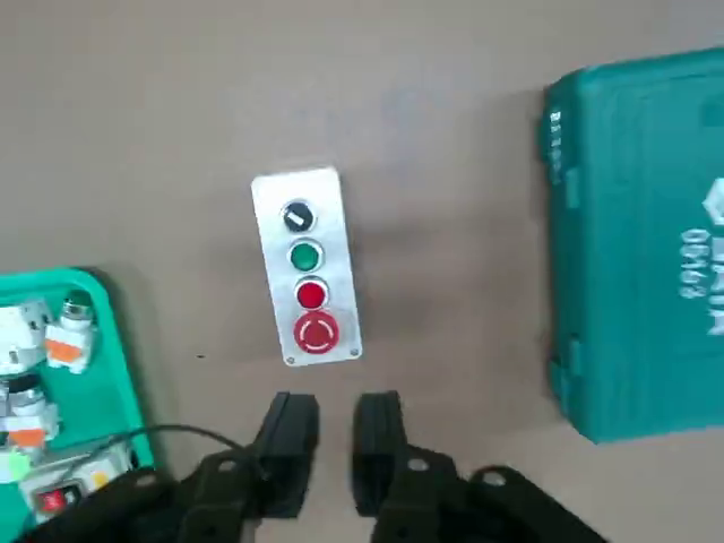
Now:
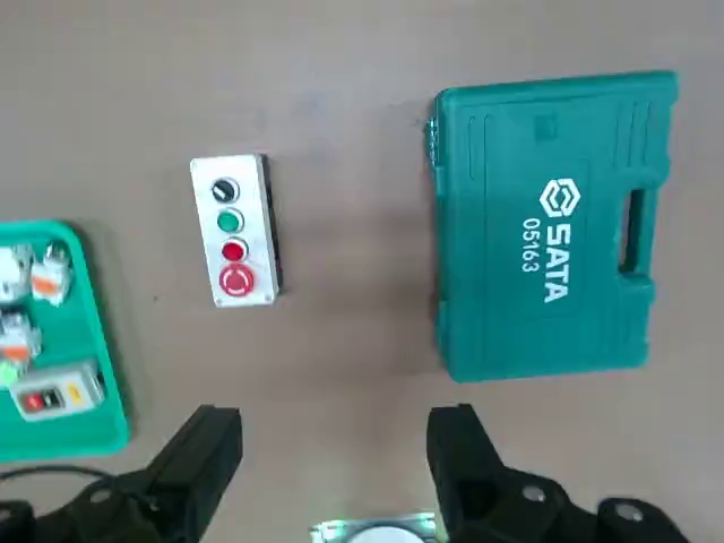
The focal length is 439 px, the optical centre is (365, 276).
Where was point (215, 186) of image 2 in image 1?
[289, 210]
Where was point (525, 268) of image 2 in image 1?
[684, 293]
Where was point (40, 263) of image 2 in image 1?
[56, 322]
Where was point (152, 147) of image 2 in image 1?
[194, 168]
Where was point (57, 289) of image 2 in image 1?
[78, 353]
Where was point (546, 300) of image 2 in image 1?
[711, 332]
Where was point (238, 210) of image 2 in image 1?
[316, 242]
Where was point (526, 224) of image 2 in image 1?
[686, 236]
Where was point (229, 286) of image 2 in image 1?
[307, 341]
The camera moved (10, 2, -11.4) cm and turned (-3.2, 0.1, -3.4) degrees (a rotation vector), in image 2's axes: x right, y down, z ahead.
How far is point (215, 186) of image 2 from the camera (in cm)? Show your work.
Match in image 1: (289, 210)
Lens distortion: small
With the camera's turn undone = (289, 210) rotated by (3.2, -0.1, 3.4) degrees = (292, 180)
Shift in x = 292 − 215 = 77 px
Pixels from centre = 292 − 365 = -73 px
Depth = (focal length × move right − pixels from centre × move ahead) ÷ shift = (439 × 10 − (-73) × (-11.4)) ÷ 77 = (4390 − 832.2) ÷ 77 = 3557.8 ÷ 77 = 46.2 cm
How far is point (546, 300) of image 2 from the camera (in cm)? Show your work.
Match in image 1: (711, 332)
Lens distortion: small
With the camera's turn undone = (711, 332) rotated by (3.2, -0.1, 3.4) degrees = (704, 327)
Shift in x = 704 − 546 = 158 px
Pixels from centre = 704 − 365 = 339 px
Depth = (focal length × move right − pixels from centre × move ahead) ÷ shift = (439 × 10 − 339 × (-11.4)) ÷ 158 = (4390 − (-3864.6)) ÷ 158 = 8254.6 ÷ 158 = 52.2 cm
